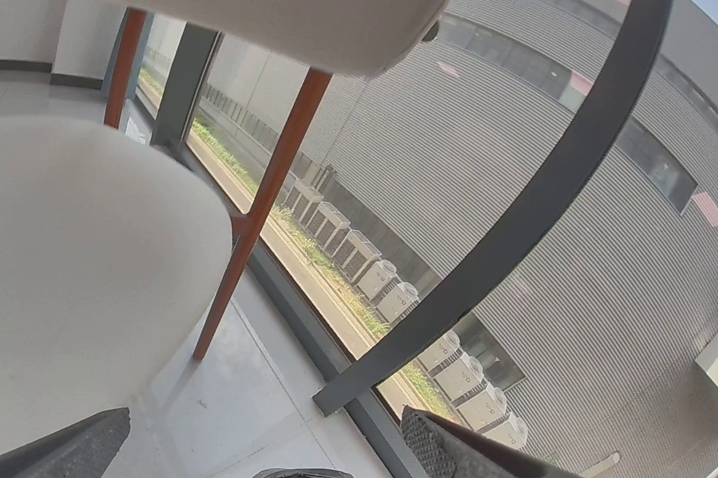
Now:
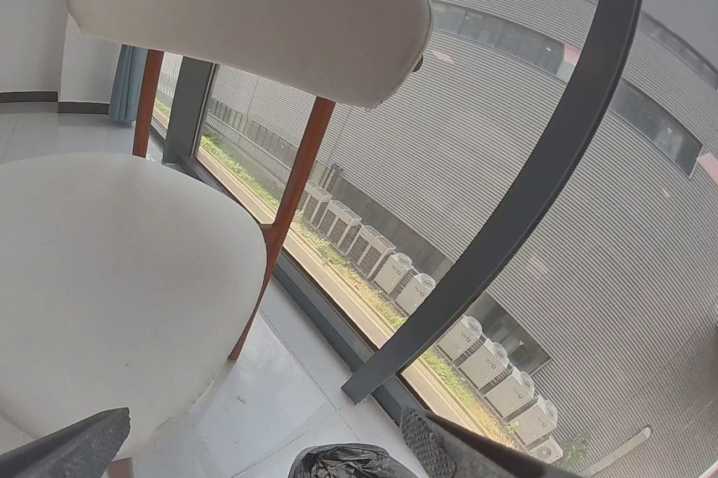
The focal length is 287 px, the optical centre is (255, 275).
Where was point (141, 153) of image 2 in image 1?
[114, 124]
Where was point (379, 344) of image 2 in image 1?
[357, 355]
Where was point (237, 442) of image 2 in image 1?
[193, 449]
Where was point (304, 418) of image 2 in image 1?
[269, 427]
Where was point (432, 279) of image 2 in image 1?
[414, 289]
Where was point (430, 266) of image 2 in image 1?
[414, 275]
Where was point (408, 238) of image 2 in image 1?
[395, 246]
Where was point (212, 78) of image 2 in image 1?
[209, 62]
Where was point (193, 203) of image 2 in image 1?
[152, 179]
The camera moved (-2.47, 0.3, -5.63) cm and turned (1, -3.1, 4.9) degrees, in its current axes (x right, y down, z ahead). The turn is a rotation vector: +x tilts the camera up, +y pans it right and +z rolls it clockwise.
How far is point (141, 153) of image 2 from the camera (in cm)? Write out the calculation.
In image 1: (114, 124)
Lens distortion: too large to triangulate
Depth by eye ≈ 49.5 cm
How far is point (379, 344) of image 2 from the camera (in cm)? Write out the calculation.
In image 1: (357, 355)
Lens distortion: too large to triangulate
Depth by eye ≈ 82.0 cm
